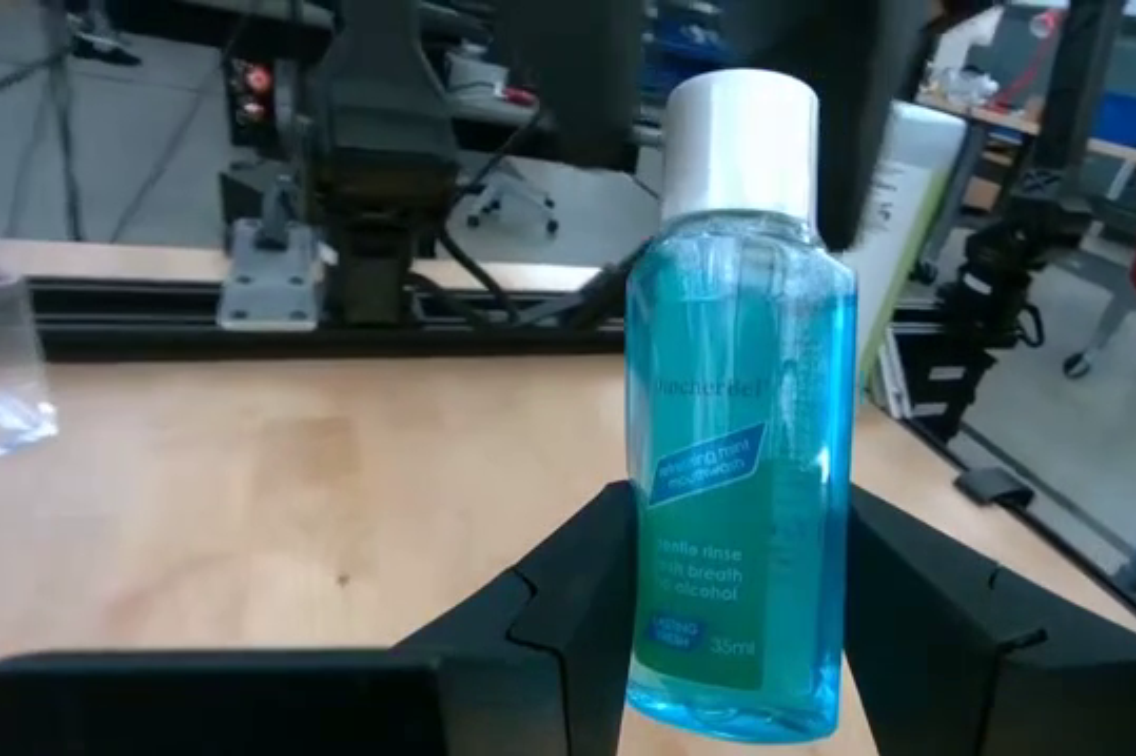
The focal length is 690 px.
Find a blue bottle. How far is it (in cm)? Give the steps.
Location: (736, 401)
Edges: (624, 405), (854, 405)
Span in the image = 854 - 624 = 230 px
True span ≈ 3.3 cm
Depth = focal length × true span / span in the image = 690 × 3.3 / 230 = 9.9 cm
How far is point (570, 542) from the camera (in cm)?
8.2
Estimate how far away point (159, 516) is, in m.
0.284
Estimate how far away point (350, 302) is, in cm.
42.7
